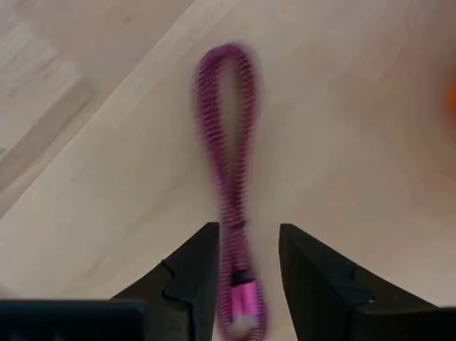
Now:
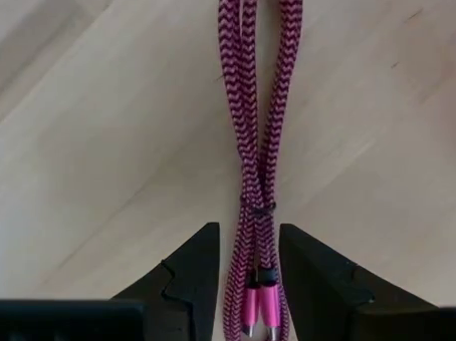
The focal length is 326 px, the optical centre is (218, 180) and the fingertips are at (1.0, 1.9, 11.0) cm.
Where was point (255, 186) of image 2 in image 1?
[234, 206]
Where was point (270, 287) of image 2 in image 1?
[246, 284]
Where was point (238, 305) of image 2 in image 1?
[224, 300]
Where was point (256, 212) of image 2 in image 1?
[236, 225]
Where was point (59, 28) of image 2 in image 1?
[83, 105]
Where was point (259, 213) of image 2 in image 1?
[238, 226]
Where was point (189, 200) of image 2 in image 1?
[186, 217]
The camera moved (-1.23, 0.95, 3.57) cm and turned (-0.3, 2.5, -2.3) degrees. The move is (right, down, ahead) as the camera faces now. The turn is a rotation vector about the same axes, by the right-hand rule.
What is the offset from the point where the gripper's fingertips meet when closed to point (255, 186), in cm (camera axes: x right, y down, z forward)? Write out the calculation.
Same point in image 1: (234, 206)
Lens distortion: small
Corrected for the turn = (234, 206) rotated by (0.3, -2.5, 2.3) degrees = (219, 205)
Shift in x = 219 - 255 = -36 px
Pixels from centre = 219 - 218 = 1 px
Depth = (focal length * move right - pixels from centre * move ahead) / shift = (326 * (-1.23) - 1 * 3.57) / (-36) = (-400.98 - 3.57) / (-36) = -404.55 / (-36) = 11.2 cm
Right of the camera = (x - centre x) * depth / focal length = (255 - 218) * 11.2 / 326 = 1.3 cm
Down from the camera = (y - centre y) * depth / focal length = (186 - 180) * 11.2 / 326 = 0.2 cm
Offset = (right, down, depth) - fingertips = (1.3, 0.2, 11.2) - (1.0, 1.9, 11.0) = (0.3, -1.7, 0.2) cm
Between the fingers? maybe
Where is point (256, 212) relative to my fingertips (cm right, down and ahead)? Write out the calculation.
Same point in image 1: (236, 225)
Lens distortion: small
Corrected for the turn = (236, 225) rotated by (0.3, -2.5, 2.3) degrees = (220, 224)
Shift in x = 220 - 256 = -36 px
Pixels from centre = 220 - 218 = 2 px
Depth = (focal length * move right - pixels from centre * move ahead) / shift = (326 * (-1.23) - 2 * 3.57) / (-36) = (-400.98 - 7.14) / (-36) = -408.12 / (-36) = 11.3 cm
Right of the camera = (x - centre x) * depth / focal length = (256 - 218) * 11.3 / 326 = 1.3 cm
Down from the camera = (y - centre y) * depth / focal length = (212 - 180) * 11.3 / 326 = 1.1 cm
Offset = (right, down, depth) - fingertips = (1.3, 1.1, 11.3) - (1.0, 1.9, 11.0) = (0.3, -0.8, 0.3) cm
Between the fingers? maybe
